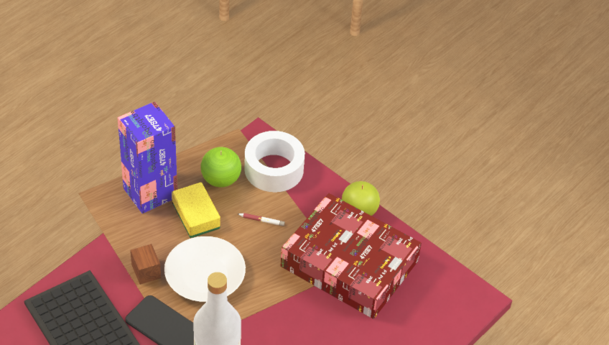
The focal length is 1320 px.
Estimate the distance between the camera and the pen at pixel (262, 219). Reply in plain English.
Answer: It's about 249 cm away.
Point (499, 342) or the sponge at pixel (195, 210): which one is farther away from the camera? Reply in plain English.
Answer: That's point (499, 342).
What is the depth value of the bottle at pixel (217, 316)? Reply in plain English.
Answer: Depth: 207 cm.
Depth reading at the block at pixel (146, 264)? Reply in plain English.
Answer: The camera is 236 cm from the block at pixel (146, 264).
Does point (136, 288) fall at a range of less than 100 cm from the camera?
Answer: No
